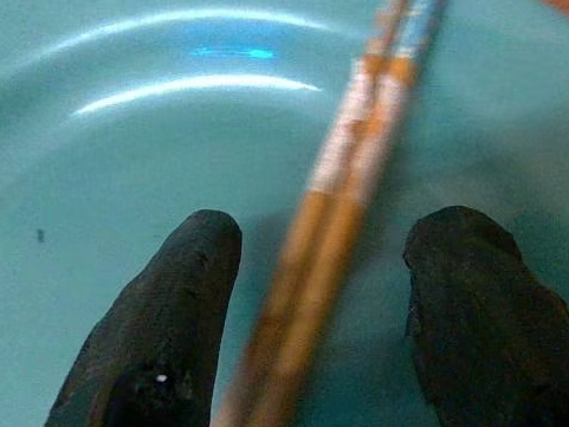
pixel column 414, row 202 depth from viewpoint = 11.5 centimeters
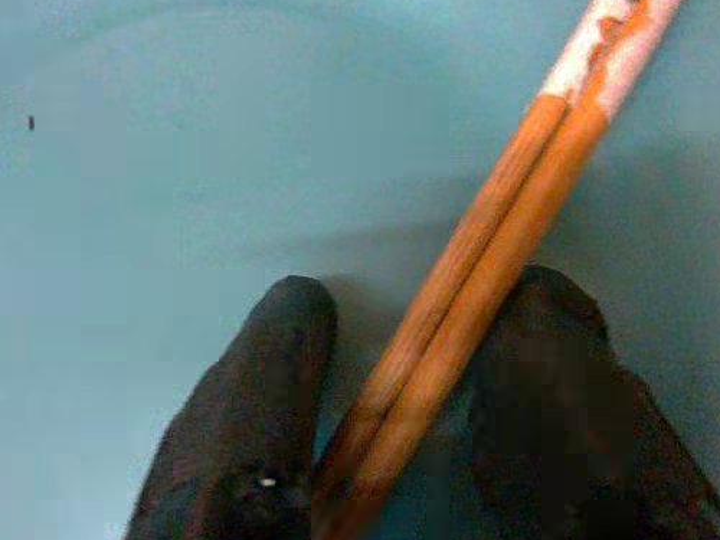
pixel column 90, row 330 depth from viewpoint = 10.2 centimeters
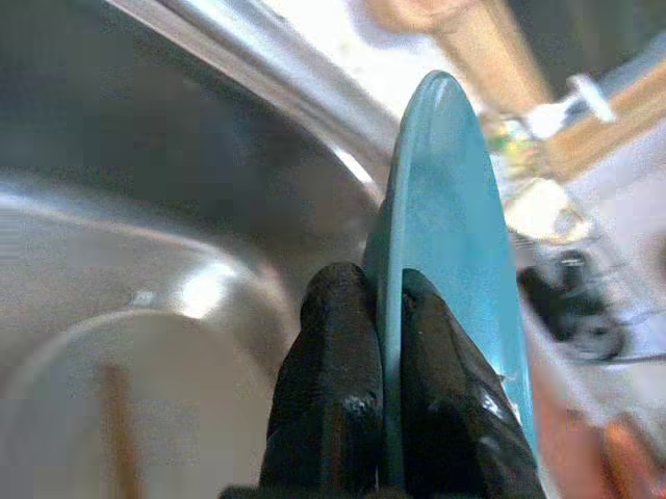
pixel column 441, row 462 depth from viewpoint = 6.1 centimeters
